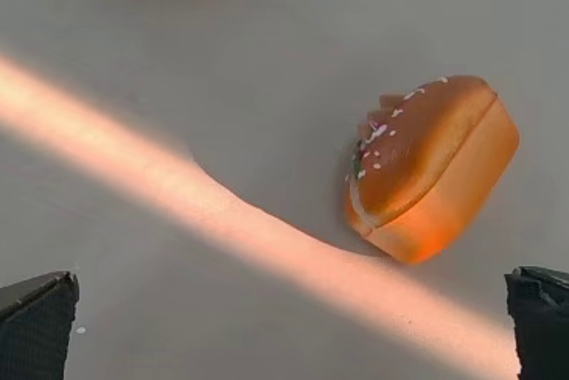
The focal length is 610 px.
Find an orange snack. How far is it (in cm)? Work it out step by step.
Position in the image: (437, 145)
Endpoints: (372, 242), (478, 78)
Size in pixels = √((478 − 372)² + (242 − 78)²) = 195 px
Actual size ≈ 7.2 cm
Depth = focal length × actual size / size in pixels = 610 × 7.2 / 195 = 22.5 cm
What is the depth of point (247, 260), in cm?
21.3
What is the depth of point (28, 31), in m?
0.247
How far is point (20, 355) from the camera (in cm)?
7.8
